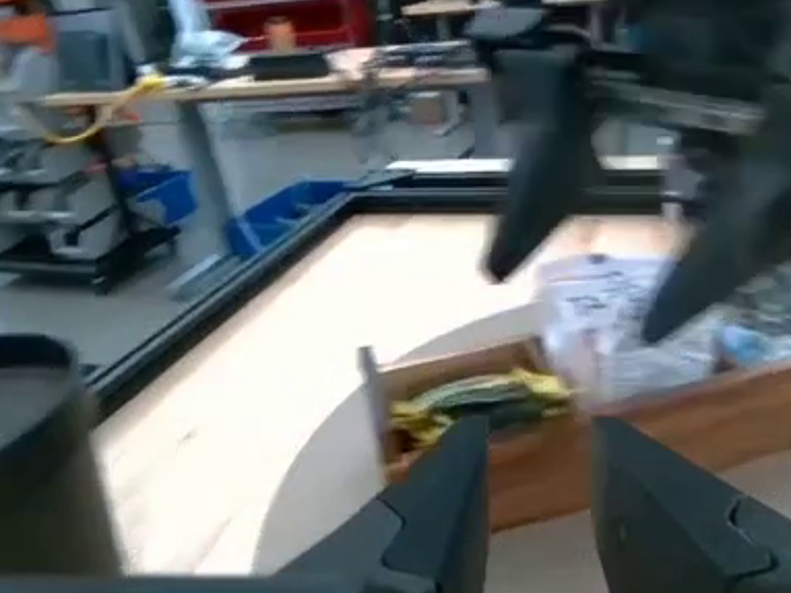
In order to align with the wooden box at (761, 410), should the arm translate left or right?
right

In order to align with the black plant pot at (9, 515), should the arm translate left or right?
left

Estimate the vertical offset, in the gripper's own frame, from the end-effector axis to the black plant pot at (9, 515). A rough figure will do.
8 cm down

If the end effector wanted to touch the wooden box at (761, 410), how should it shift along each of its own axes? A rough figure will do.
11 cm right / 8 cm down / 17 cm forward

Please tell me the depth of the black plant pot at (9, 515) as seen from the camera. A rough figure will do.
22 cm

